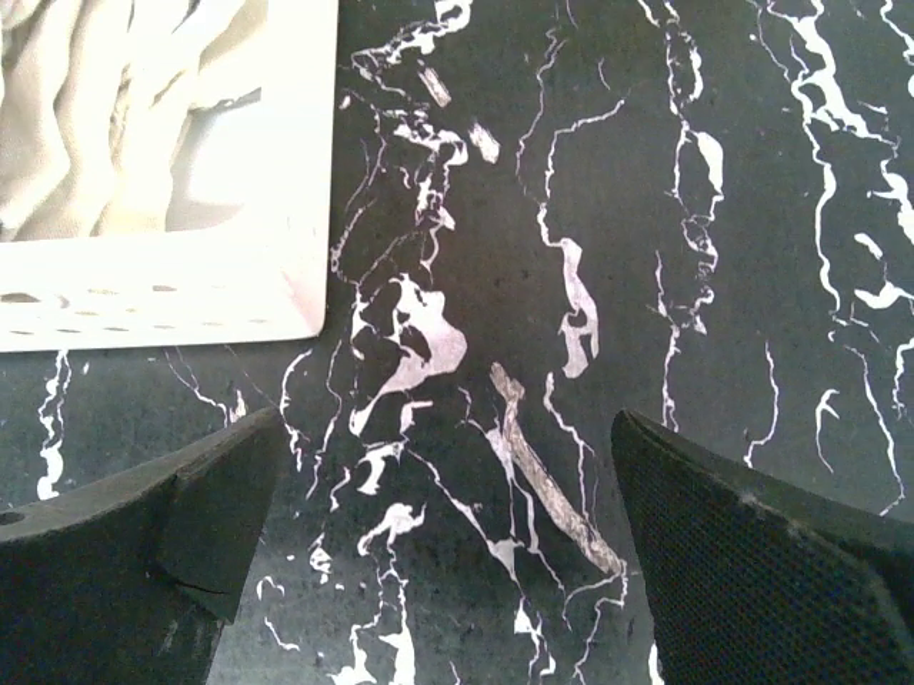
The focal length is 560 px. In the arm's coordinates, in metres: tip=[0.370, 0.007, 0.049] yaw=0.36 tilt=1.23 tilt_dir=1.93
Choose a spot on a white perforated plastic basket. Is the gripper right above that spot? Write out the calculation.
White perforated plastic basket: pixel (243, 278)
Spot straight below the gripper: (452, 447)
Error right in the image ~ -0.046 m
Error up in the image ~ 0.026 m
Image right, in the arm's axes = (cos(yaw), sin(yaw)) = (cos(0.36), sin(0.36)) = (0.936, 0.352)
Image up, in the arm's axes = (-sin(yaw), cos(yaw)) = (-0.352, 0.936)
Move = error right * image right + error up * image up = -0.046 * (0.936, 0.352) + 0.026 * (-0.352, 0.936) = (-0.052, 0.008) m
Goal = tip + move = (0.370, 0.007) + (-0.052, 0.008) = (0.318, 0.015) m
Distance to move = sqrt((-0.052)**2 + 0.008**2) = 0.053 m
Lined up (within 0.02 m)? 0.053 >= 0.02, so no
